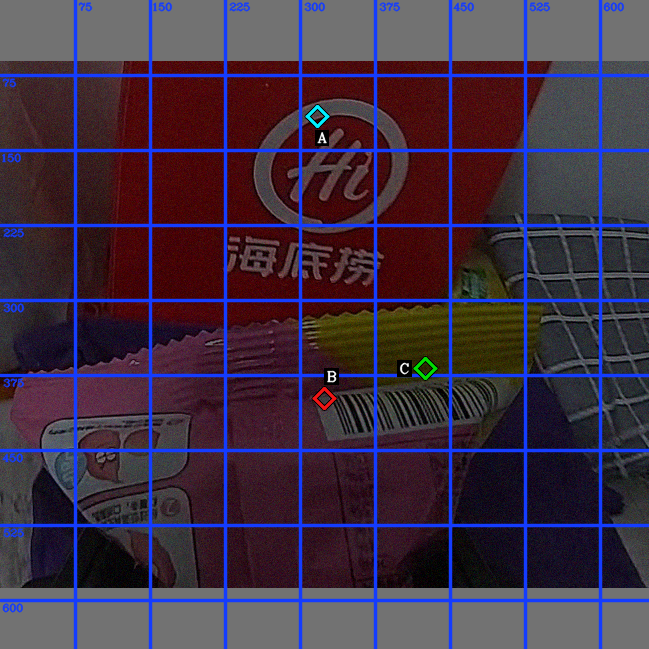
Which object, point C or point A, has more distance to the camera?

point A

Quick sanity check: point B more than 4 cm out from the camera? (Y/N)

Y

